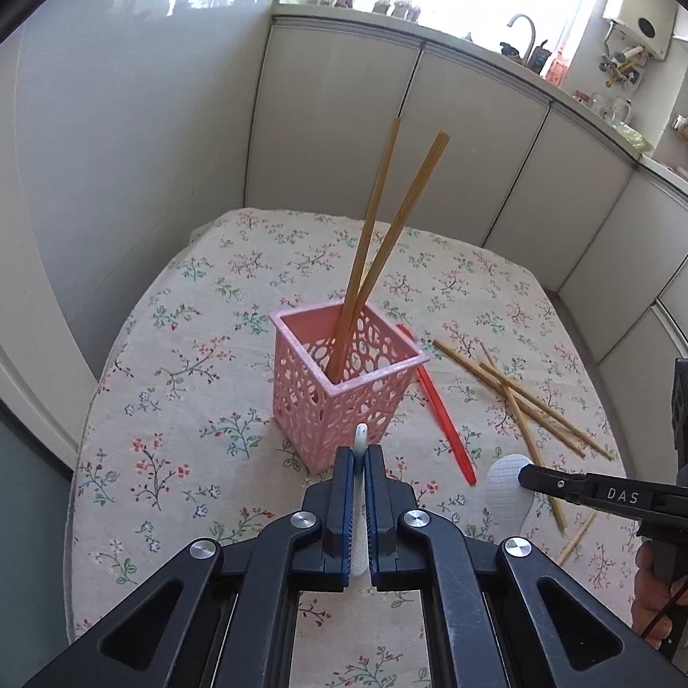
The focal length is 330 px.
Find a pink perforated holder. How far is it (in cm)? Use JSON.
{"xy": [319, 414], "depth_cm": 19.2}
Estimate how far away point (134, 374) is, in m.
0.237
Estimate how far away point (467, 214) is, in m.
0.916
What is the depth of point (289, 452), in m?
0.250
